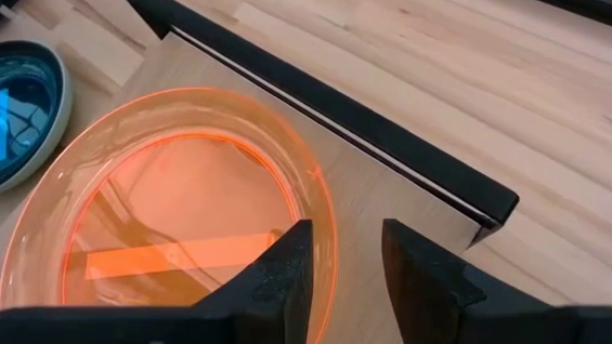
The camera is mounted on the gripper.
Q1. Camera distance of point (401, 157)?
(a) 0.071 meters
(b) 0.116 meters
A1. (b) 0.116 meters

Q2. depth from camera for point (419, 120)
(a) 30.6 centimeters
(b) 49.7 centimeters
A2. (a) 30.6 centimeters

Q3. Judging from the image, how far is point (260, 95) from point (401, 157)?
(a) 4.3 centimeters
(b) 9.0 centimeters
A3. (b) 9.0 centimeters

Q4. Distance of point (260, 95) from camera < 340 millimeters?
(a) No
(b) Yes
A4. (b) Yes

